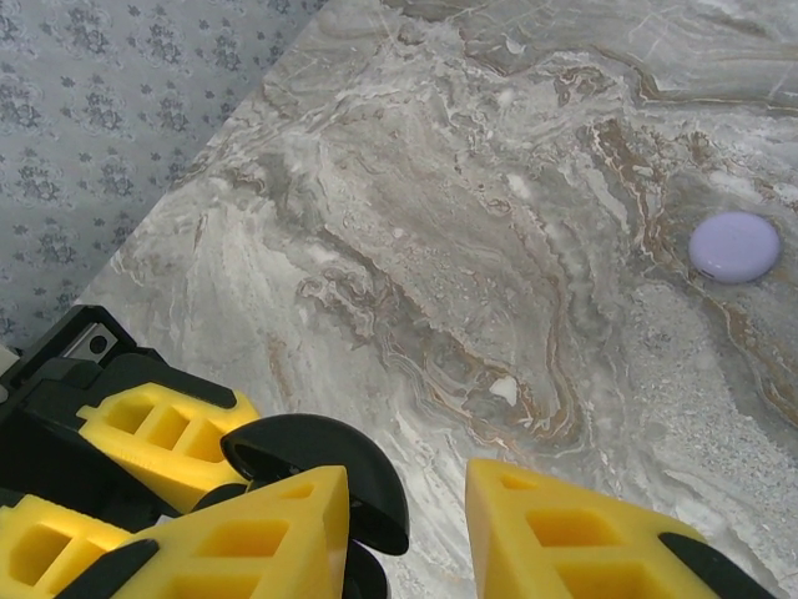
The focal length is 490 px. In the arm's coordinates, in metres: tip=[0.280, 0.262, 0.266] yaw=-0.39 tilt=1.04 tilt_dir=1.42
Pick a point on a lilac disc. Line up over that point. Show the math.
Lilac disc: pixel (735, 245)
Going straight down, the gripper lands at: (416, 488)
Error right in the image ~ 0.141 m
Error up in the image ~ 0.172 m
Image right, in the arm's axes = (cos(yaw), sin(yaw)) = (cos(-0.39), sin(-0.39)) = (0.925, -0.380)
Image up, in the arm's axes = (-sin(yaw), cos(yaw)) = (0.380, 0.925)
Move = error right * image right + error up * image up = 0.141 * (0.925, -0.380) + 0.172 * (0.380, 0.925) = (0.196, 0.106) m
New position = tip + move = (0.280, 0.262) + (0.196, 0.106) = (0.476, 0.368) m
Distance to move = sqrt(0.196**2 + 0.106**2) = 0.223 m
Lined up before the move (within 0.02 m)? 0.223 >= 0.02, so no
